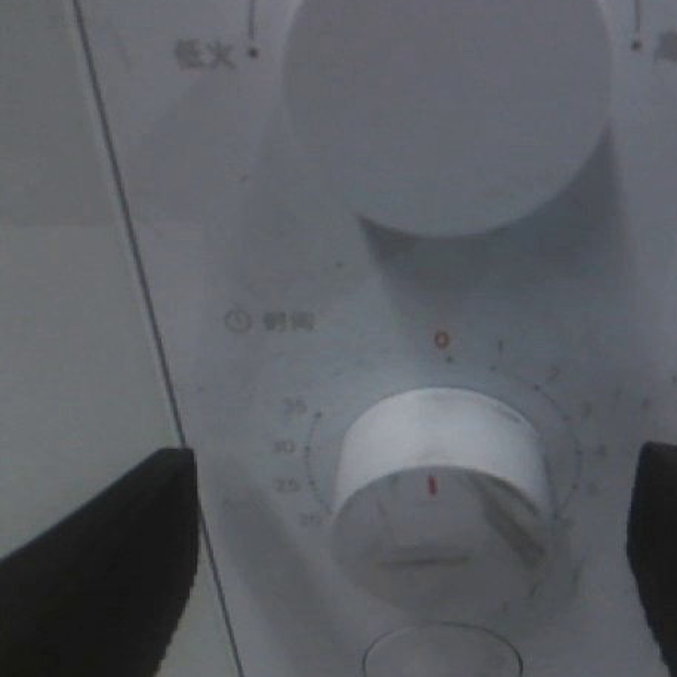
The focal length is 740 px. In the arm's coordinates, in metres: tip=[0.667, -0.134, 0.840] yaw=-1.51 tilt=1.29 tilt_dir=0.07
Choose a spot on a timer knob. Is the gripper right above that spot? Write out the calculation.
Timer knob: at (437, 498)
Spot straight below the gripper: (415, 497)
Error right in the image: about 0.003 m
Error up in the image: about -0.003 m
Image right, in the arm's axes = (cos(yaw), sin(yaw)) = (cos(-1.51), sin(-1.51)) = (0.061, -0.998)
Image up, in the arm's axes = (-sin(yaw), cos(yaw)) = (0.998, 0.061)
Move = error right * image right + error up * image up = 0.003 * (0.061, -0.998) + (-0.003) * (0.998, 0.061) = (-0.003, -0.003) m
Target = tip + move = (0.667, -0.134) + (-0.003, -0.003) = (0.664, -0.137) m
Length of the move = sqrt((-0.003)^2 + (-0.003)^2) = 0.004 m
Lined up (within 0.02 m)? 0.004 < 0.02, so yes
